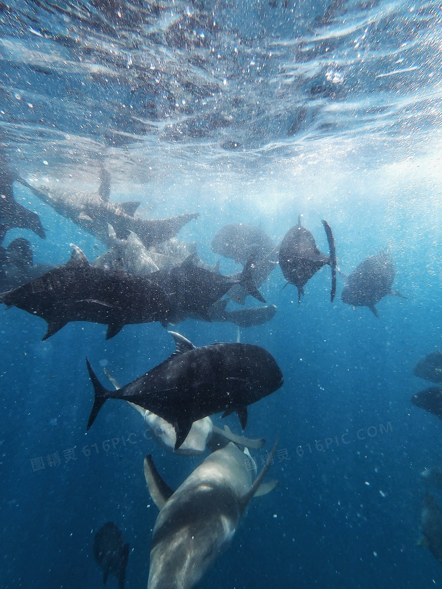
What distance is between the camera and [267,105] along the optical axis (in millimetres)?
12070

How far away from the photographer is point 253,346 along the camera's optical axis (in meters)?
3.88

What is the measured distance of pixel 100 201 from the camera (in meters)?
14.8

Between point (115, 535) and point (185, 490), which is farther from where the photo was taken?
point (115, 535)

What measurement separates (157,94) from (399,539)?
62.3 feet

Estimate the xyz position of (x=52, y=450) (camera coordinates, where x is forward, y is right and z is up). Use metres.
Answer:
(9.27, -6.32, -5.83)

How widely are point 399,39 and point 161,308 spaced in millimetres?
11783

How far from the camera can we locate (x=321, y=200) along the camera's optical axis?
4556 centimetres

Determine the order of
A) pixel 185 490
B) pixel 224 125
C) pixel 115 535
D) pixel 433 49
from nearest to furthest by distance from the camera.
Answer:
pixel 185 490 < pixel 115 535 < pixel 433 49 < pixel 224 125

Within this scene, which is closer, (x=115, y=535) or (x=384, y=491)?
(x=115, y=535)

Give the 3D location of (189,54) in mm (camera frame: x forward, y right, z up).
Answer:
(8445, -1083, 8195)

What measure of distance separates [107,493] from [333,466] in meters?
8.27

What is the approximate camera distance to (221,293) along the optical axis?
22.5 ft

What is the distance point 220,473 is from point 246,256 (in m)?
12.0

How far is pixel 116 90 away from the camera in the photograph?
416 inches

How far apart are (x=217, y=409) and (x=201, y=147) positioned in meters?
18.3

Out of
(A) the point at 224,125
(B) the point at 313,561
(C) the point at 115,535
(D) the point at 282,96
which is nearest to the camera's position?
(C) the point at 115,535

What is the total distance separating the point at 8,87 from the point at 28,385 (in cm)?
1311

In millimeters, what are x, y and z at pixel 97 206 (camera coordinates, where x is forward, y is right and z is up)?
(14539, -7249, 5189)

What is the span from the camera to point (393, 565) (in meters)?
7.57

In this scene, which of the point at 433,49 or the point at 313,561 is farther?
the point at 433,49

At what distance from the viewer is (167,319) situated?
5.92 metres

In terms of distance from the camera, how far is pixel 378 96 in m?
12.3
